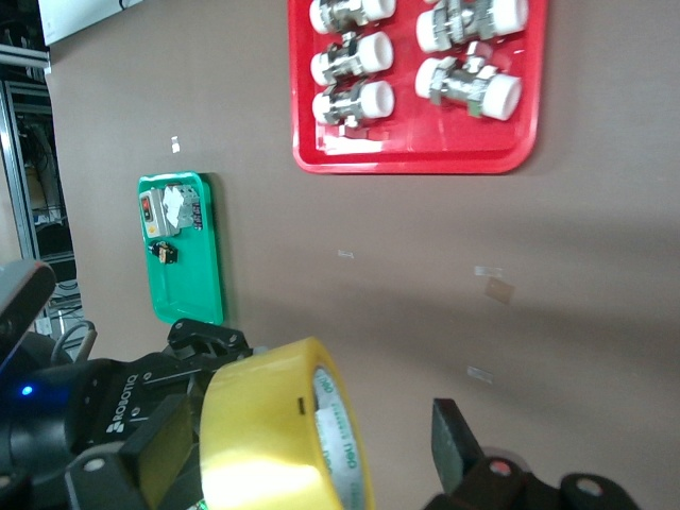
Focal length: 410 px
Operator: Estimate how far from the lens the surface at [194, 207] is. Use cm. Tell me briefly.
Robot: From where the picture was taken, the surface at [194, 207] is about 78.6 cm away.
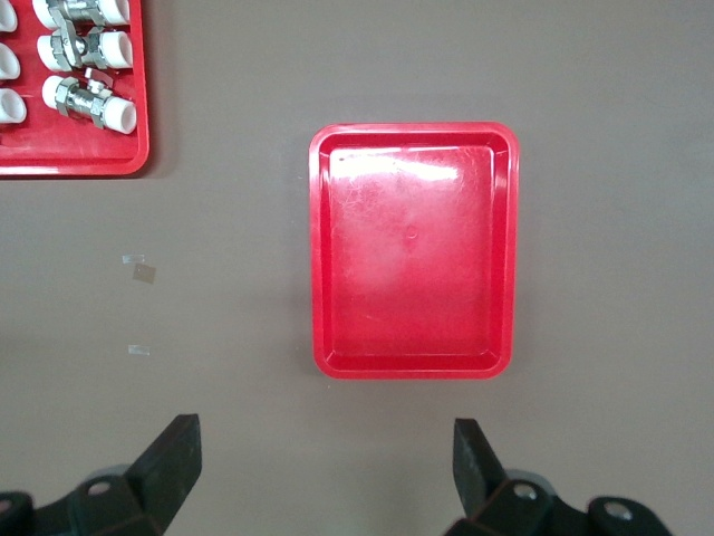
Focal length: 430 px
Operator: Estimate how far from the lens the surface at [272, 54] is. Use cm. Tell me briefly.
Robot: From where the picture was taken, the surface at [272, 54] is about 55.8 cm away.
